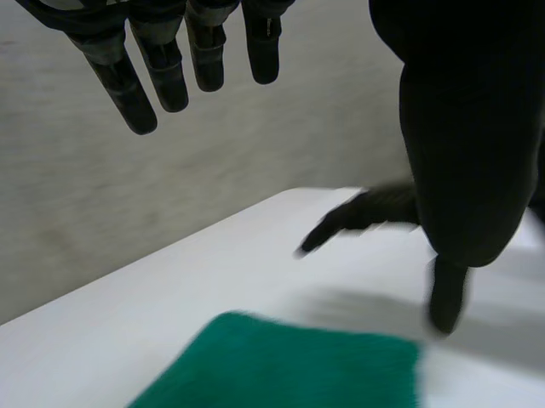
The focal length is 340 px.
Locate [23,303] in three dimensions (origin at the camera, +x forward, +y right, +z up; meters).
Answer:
(0.559, -0.422, -0.164)

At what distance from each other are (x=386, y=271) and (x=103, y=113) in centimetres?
56.9

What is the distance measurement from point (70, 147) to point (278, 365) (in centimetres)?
52.7

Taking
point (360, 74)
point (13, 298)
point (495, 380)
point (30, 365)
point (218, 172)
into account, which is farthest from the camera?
point (360, 74)

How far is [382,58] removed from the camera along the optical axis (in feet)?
4.34

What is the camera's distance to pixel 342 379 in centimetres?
28.2

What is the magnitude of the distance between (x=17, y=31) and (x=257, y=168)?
1.823ft

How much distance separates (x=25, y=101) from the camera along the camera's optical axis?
54.1cm

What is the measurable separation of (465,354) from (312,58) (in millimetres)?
937

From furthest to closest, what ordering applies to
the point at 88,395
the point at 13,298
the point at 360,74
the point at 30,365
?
the point at 360,74 > the point at 13,298 > the point at 30,365 > the point at 88,395

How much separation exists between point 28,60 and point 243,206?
52.8 cm

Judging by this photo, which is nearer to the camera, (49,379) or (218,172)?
(49,379)

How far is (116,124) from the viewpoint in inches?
25.34

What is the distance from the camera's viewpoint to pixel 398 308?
377 mm

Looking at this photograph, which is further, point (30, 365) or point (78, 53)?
point (78, 53)

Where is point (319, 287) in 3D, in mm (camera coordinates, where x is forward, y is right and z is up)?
(449, 62, -109)

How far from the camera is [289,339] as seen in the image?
33.8cm

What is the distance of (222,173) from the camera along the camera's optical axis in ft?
2.72

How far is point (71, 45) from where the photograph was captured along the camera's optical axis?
1.911 feet

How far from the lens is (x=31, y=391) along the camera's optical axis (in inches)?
14.84

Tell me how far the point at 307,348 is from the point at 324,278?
0.16m

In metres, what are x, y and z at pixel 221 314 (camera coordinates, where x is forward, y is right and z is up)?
(0.405, -0.062, -0.130)

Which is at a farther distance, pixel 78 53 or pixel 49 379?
pixel 78 53
